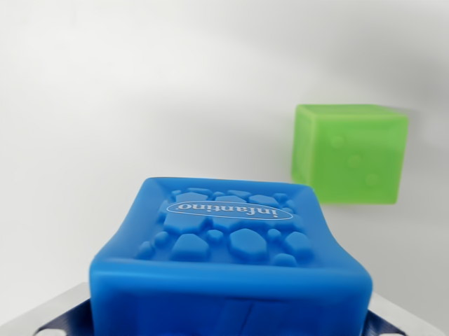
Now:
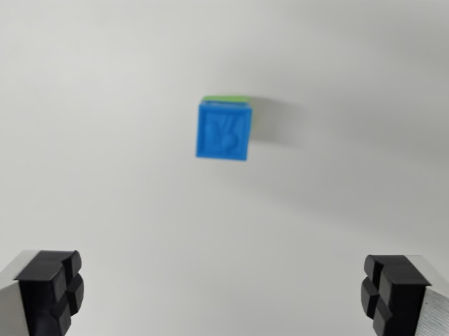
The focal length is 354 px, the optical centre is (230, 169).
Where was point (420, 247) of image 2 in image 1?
out of view
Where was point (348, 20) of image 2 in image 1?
out of view
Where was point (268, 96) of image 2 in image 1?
[414, 106]
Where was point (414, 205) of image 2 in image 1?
out of view
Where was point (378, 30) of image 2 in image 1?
out of view
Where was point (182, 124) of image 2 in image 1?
[255, 154]
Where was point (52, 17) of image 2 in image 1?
out of view
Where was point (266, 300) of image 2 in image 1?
out of view
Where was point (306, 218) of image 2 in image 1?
out of view
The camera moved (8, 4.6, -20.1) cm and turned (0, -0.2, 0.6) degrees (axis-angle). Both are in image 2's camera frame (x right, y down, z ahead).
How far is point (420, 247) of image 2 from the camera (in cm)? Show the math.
Same point in image 1: out of view, so can't triangulate
Depth by eye ~ 50.8 cm
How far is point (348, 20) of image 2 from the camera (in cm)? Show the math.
Same point in image 1: out of view, so can't triangulate
Depth by eye ~ 42.7 cm
